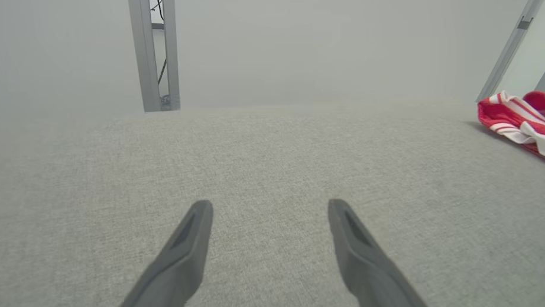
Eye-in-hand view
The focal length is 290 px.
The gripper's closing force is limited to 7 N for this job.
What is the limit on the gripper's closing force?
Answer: The closing force is limited to 7 N.
how far away is the surface at 540,31 from the camera in this shot
Use mm. Digits only.
Answer: 909
Could you check if the metal frame post at 152,33 is closer to the camera than 300mm? Yes or no?
Answer: no
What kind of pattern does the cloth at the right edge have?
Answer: Red and white stripes
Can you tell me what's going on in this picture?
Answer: A gripper's two dark fingers are over a plain grey surface, with a crumpled red and white cloth off to the right and metal posts against a pale backdrop.
